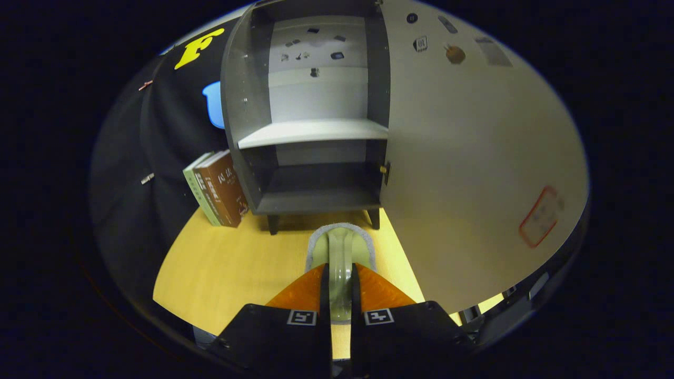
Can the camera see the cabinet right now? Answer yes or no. Yes.
